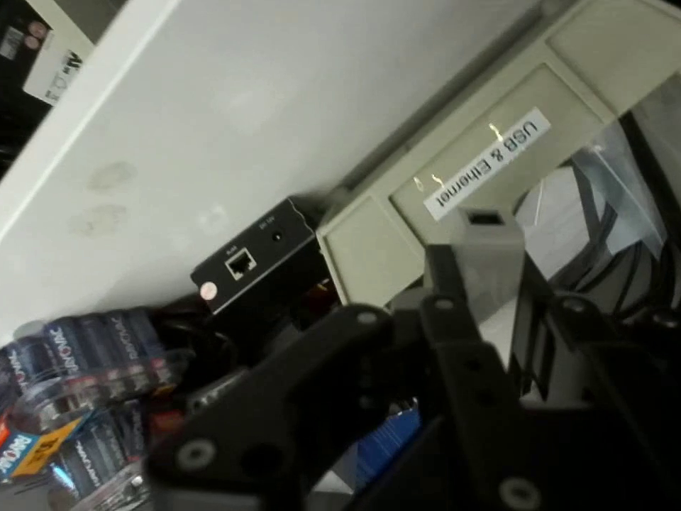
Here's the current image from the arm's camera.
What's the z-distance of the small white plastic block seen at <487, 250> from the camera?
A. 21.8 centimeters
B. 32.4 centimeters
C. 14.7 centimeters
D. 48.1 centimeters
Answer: C.
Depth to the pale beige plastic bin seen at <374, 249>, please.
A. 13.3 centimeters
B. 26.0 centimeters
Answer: B.
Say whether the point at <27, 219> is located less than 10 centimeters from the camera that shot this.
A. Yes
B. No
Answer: B.
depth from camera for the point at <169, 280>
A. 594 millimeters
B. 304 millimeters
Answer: B.
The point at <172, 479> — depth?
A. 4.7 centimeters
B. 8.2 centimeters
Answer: B.
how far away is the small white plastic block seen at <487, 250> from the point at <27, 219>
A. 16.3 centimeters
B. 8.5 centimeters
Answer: A.
